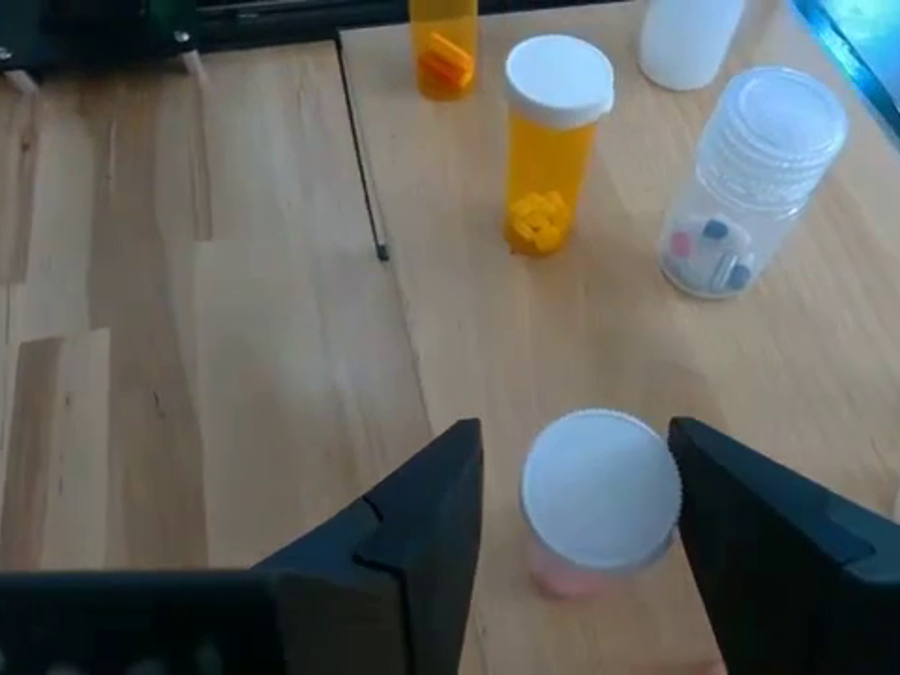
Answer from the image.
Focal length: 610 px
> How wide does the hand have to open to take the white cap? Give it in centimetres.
about 2.5 centimetres
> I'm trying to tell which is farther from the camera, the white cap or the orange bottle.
the orange bottle
